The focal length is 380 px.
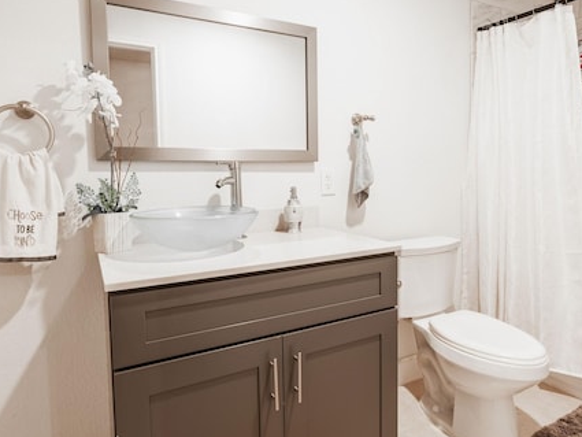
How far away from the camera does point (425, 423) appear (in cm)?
185

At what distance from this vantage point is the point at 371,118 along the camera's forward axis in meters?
1.84

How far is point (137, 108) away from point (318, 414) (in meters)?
1.23

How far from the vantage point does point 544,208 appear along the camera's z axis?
1.92 meters

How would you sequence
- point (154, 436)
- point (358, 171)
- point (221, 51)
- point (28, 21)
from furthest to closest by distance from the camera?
point (358, 171) > point (221, 51) > point (28, 21) > point (154, 436)

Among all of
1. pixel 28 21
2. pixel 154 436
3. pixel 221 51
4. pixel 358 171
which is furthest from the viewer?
pixel 358 171

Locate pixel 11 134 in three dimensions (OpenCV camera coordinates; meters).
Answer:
(-0.92, -0.28, 1.28)

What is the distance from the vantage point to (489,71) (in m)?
2.11

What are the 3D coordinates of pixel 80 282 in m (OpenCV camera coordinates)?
(-0.75, 0.22, 1.41)

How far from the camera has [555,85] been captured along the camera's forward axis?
1819 mm

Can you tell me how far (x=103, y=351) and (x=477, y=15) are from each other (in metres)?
2.57

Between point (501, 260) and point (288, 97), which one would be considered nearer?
point (288, 97)

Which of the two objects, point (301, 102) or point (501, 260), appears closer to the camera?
point (301, 102)

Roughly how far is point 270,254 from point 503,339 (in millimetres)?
1078

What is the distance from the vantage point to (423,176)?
6.95 ft

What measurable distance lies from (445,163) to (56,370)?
2.07m

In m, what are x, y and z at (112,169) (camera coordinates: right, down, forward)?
(-0.63, -0.18, 1.37)

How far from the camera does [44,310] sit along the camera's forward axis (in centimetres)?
137

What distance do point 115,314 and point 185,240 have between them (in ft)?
1.07

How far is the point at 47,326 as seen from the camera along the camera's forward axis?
1382 mm

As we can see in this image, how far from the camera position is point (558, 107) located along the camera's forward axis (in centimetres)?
182

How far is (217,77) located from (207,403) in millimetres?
1171
